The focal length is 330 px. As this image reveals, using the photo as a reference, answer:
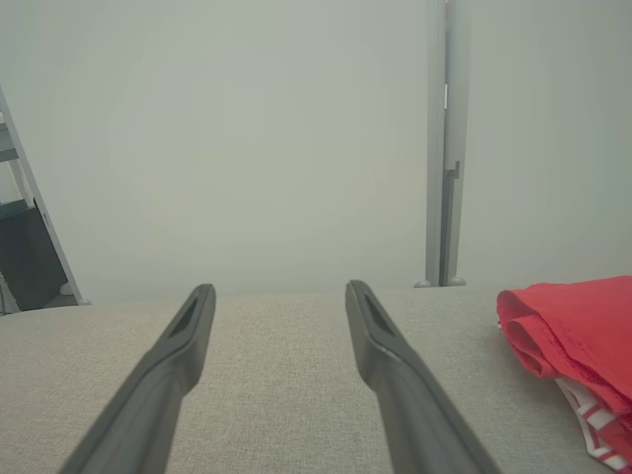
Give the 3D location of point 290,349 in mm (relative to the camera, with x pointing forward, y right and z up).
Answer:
(352, -29, -126)

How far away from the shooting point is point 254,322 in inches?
16.52

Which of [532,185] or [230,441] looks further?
[532,185]

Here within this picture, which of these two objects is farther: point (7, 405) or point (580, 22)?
point (580, 22)

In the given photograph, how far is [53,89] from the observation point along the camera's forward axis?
0.69m

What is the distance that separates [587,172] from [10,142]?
1.39m

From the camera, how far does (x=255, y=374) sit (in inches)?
12.36

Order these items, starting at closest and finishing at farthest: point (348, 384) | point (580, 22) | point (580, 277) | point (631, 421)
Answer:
point (631, 421) < point (348, 384) < point (580, 22) < point (580, 277)

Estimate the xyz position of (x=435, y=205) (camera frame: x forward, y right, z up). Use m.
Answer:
(0.714, 0.244, 0.064)

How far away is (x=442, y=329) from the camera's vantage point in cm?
36.7

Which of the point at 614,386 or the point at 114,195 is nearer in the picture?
the point at 614,386

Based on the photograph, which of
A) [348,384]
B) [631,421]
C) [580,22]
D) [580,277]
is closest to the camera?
[631,421]

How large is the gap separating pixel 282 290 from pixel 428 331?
46.7cm

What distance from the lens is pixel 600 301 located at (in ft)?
0.95

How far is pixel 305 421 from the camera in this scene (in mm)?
258

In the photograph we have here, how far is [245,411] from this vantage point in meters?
0.27

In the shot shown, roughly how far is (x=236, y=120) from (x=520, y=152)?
0.57 meters

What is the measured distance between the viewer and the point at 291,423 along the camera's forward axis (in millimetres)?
256

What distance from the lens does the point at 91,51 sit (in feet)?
2.17

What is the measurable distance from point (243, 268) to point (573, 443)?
0.66 m

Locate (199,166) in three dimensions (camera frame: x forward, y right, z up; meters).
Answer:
(0.718, -0.265, 0.158)

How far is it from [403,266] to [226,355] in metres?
0.50

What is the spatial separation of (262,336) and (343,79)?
52.8 cm
